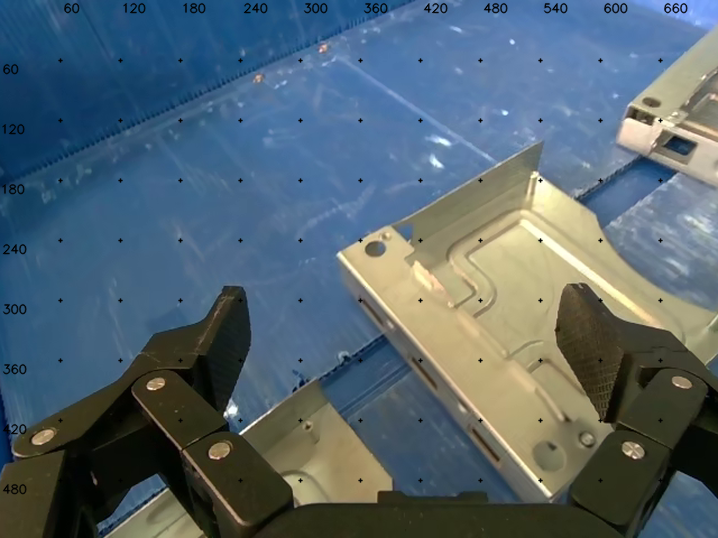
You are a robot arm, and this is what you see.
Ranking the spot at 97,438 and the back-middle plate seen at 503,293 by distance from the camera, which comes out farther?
the back-middle plate seen at 503,293

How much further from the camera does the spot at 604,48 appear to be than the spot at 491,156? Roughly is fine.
5 cm

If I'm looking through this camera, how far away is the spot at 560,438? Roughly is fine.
13 cm

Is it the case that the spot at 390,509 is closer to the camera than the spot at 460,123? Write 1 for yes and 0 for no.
1

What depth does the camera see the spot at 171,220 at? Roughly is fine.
26 cm

